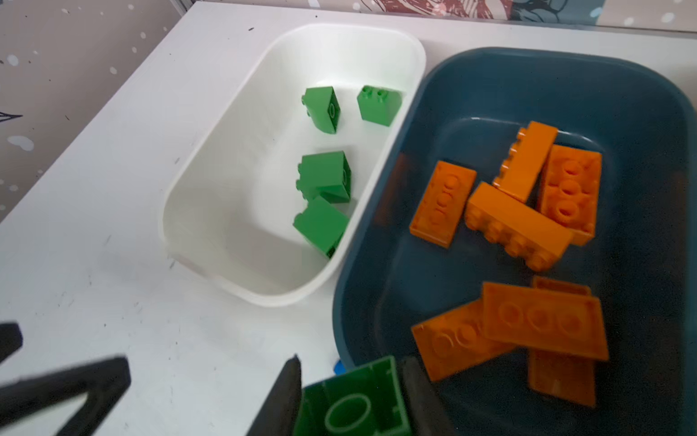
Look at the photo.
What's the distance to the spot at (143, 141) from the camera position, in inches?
15.4 inches
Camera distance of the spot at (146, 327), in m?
0.281 metres
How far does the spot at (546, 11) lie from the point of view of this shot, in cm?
32.9 centimetres
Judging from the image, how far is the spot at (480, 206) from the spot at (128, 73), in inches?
24.1 inches
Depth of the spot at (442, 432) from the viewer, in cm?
6.8 centimetres
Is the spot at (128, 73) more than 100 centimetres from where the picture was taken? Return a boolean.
false
